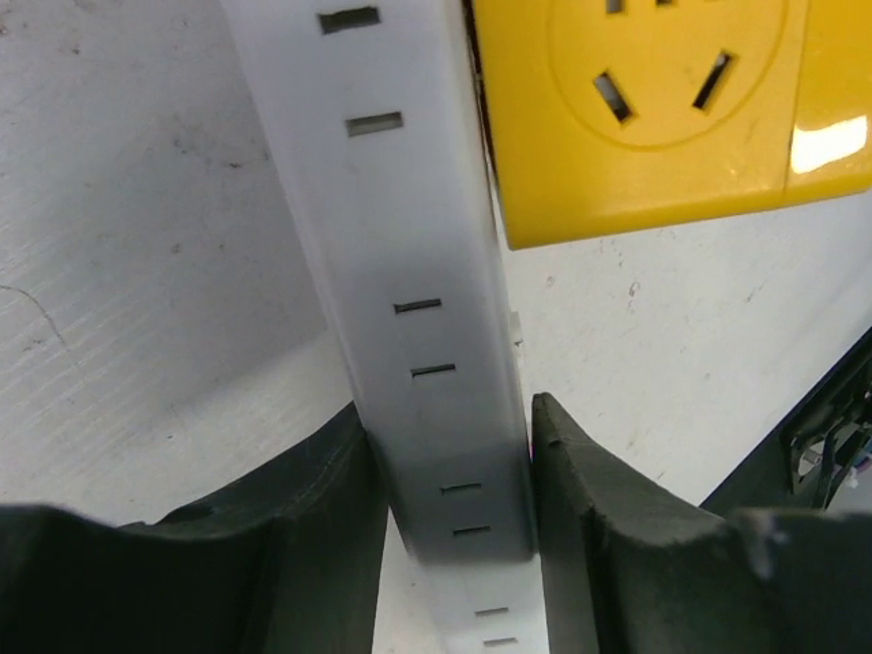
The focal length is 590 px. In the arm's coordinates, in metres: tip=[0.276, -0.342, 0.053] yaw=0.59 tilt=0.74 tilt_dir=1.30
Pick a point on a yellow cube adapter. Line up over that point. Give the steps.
Yellow cube adapter: pixel (684, 109)
Where the gripper would land: (388, 340)
Error right in the picture ≈ 0.006 m
Error up in the picture ≈ 0.072 m
Picture right, in the arm's axes = (cos(yaw), sin(yaw)) = (cos(0.59), sin(0.59)) = (0.831, 0.556)
Picture up, in the arm's axes = (-sin(yaw), cos(yaw)) = (-0.556, 0.831)
Move = error right · picture right + error up · picture up = 0.006 · (0.831, 0.556) + 0.072 · (-0.556, 0.831) = (-0.035, 0.063) m
Goal = tip + move = (0.276, -0.342) + (-0.035, 0.063) = (0.241, -0.279) m
Distance to move = √((-0.035)² + 0.063²) = 0.072 m
Already lined up (within 0.02 m)? 0.072 ≥ 0.02, so no
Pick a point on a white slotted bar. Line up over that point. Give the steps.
White slotted bar: pixel (356, 67)
Where the gripper would land: (388, 340)
Error right in the picture ≈ -0.033 m
Error up in the picture ≈ 0.077 m
Picture right, in the arm's axes = (cos(yaw), sin(yaw)) = (cos(0.59), sin(0.59)) = (0.831, 0.556)
Picture up, in the arm's axes = (-sin(yaw), cos(yaw)) = (-0.556, 0.831)
Move = error right · picture right + error up · picture up = -0.033 · (0.831, 0.556) + 0.077 · (-0.556, 0.831) = (-0.070, 0.046) m
Goal = tip + move = (0.276, -0.342) + (-0.070, 0.046) = (0.206, -0.296) m
Distance to move = √((-0.070)² + 0.046²) = 0.084 m
Already lined up (within 0.02 m)? 0.084 ≥ 0.02, so no
